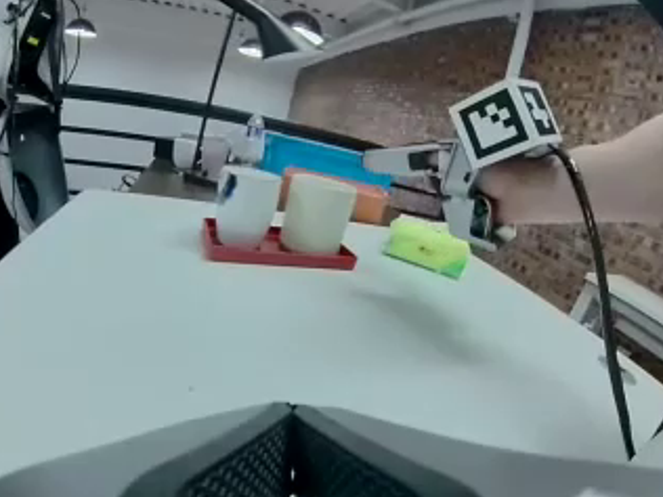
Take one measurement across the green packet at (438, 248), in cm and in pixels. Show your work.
Physical span ~ 14.1 cm
Opposite edges: (389, 231), (469, 259)
Span in pixels = sqrt((469 - 389)**2 + (259 - 231)**2) = 85 px
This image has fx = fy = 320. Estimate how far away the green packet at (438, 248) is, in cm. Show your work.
Depth = focal length * physical span / span in pixels = 320 * 14.1 / 85 = 53.1 cm
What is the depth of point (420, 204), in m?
2.790
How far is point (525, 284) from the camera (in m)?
1.837
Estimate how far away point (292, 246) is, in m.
0.426
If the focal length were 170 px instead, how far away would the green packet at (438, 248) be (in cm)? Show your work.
Depth = focal length * physical span / span in pixels = 170 * 14.1 / 85 = 28.2 cm
